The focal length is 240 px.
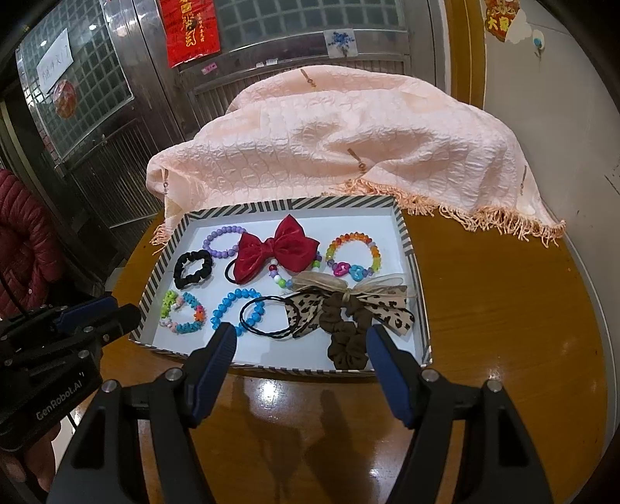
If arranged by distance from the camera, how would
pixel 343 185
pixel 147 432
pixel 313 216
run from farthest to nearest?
pixel 343 185 → pixel 313 216 → pixel 147 432

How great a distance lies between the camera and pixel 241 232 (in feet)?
1.13

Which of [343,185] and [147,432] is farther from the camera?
[343,185]

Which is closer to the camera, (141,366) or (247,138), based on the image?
(141,366)

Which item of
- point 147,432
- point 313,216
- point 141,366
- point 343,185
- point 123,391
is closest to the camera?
point 123,391

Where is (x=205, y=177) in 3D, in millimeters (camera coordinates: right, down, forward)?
(-180, -167, 411)

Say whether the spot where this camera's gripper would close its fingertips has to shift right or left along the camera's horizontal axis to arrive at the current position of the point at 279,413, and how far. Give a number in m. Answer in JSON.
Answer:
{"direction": "left", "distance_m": 0.020}

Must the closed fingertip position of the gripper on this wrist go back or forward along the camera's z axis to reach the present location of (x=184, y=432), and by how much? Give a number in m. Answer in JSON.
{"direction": "back", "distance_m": 0.080}

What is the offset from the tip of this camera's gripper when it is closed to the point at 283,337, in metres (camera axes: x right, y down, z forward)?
(-0.018, 0.038, 0.108)

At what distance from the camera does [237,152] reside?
13.86 inches

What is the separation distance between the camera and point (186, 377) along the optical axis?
7.2 cm

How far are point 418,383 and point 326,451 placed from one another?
0.506 feet

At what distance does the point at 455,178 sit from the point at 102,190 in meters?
1.29

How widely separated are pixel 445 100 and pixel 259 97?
428mm

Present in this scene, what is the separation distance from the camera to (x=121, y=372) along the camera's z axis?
0.24 m

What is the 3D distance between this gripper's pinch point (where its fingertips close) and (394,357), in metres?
0.06

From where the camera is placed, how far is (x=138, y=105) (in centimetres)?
50.7

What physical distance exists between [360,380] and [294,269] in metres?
0.14

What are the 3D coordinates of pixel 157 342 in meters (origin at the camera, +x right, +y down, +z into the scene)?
(-0.184, 0.100, 0.256)

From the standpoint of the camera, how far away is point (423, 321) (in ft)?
0.62

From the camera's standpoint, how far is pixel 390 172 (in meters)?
0.35

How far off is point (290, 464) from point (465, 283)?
270mm

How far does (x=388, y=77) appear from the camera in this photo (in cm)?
37.9

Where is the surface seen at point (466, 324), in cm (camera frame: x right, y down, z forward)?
(18.1, 6.4, 20.5)

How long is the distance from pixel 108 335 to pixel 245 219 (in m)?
0.28

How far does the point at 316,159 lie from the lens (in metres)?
0.35

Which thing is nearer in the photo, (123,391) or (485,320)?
(123,391)
